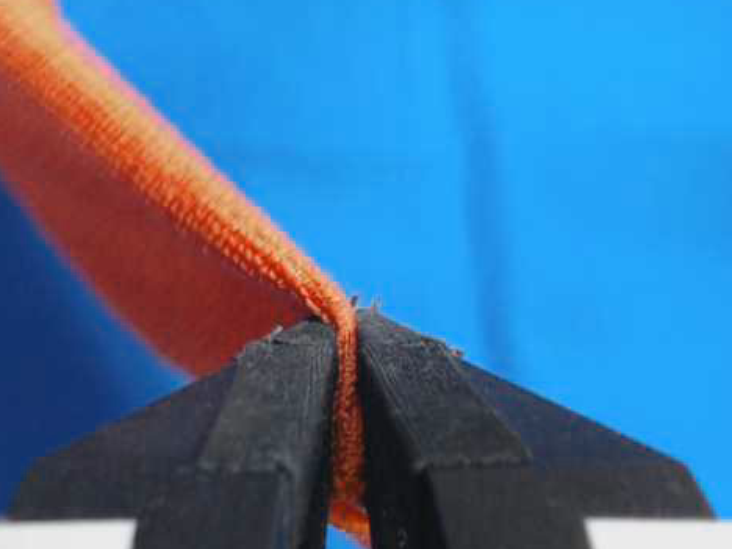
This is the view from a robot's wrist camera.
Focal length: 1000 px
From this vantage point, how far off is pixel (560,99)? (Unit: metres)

0.415

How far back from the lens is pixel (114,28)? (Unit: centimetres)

40.6

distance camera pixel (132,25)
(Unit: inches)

16.1

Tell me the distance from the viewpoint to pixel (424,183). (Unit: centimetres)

38.6

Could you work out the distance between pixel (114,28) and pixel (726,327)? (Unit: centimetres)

26.6

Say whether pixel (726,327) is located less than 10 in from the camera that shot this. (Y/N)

N.

